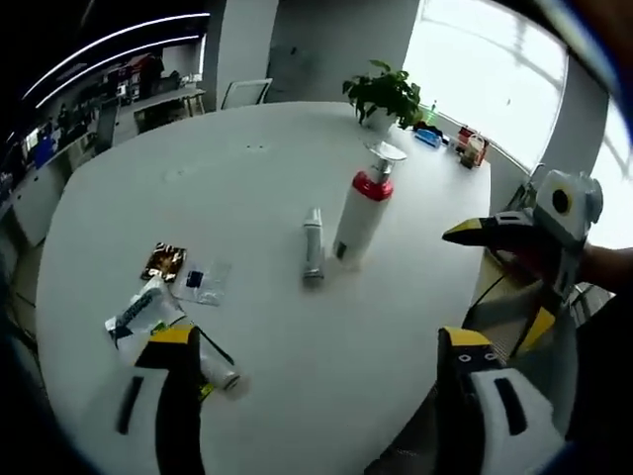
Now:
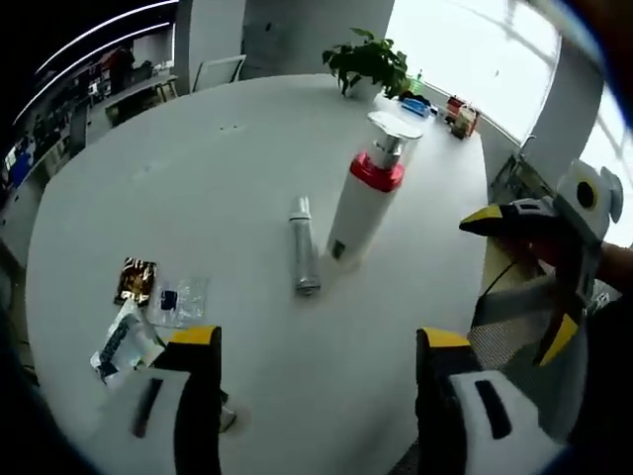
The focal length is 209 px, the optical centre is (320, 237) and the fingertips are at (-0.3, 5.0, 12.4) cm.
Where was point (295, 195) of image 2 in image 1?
[309, 207]
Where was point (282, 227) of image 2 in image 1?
[296, 231]
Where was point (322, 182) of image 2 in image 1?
[334, 199]
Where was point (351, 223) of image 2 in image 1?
[352, 227]
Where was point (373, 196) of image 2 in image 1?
[369, 205]
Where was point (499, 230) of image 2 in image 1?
[480, 239]
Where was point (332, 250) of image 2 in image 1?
[337, 251]
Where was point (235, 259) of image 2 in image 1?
[255, 253]
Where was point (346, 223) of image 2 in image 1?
[348, 227]
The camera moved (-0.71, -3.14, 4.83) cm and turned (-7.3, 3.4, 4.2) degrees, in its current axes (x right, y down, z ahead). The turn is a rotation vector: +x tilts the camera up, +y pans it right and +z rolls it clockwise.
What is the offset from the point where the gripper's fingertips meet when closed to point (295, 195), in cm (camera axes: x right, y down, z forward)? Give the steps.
In image 1: (309, 207)
Lens distortion: too large to triangulate
Depth ≈ 30.2 cm
Right of the camera = (x - centre x) * depth / focal length = (295 - 320) * 30.2 / 209 = -3.6 cm
Down from the camera = (y - centre y) * depth / focal length = (195 - 237) * 30.2 / 209 = -6.1 cm
From the fingertips = (right, down, depth) - fingertips = (-3.6, -6.1, 30.2) - (-0.3, 5.0, 12.4) = (-3.3, -11.1, 17.8) cm
Would closing now pinch that exact spot? no
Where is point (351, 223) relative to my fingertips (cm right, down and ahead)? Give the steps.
In image 1: (352, 227)
Lens distortion: small
With the camera's turn undone = (352, 227) rotated by (7.3, -3.4, -4.2) degrees = (338, 198)
Disparity in y = 198 - 223 = -25 px
Pixels from centre = 198 - 237 = -39 px
Depth = (focal length * move down - pixels from centre * move ahead) / disparity = (209 * (-3.14) - (-39) * 4.83) / (-25) = (-656.26 - (-188.37)) / (-25) = -467.89 / (-25) = 18.7 cm
Right of the camera = (x - centre x) * depth / focal length = (351 - 320) * 18.7 / 209 = 2.8 cm
Down from the camera = (y - centre y) * depth / focal length = (223 - 237) * 18.7 / 209 = -1.3 cm
From the fingertips = (right, down, depth) - fingertips = (2.8, -1.3, 18.7) - (-0.3, 5.0, 12.4) = (3.1, -6.3, 6.3) cm
Would closing now pinch that exact spot? no
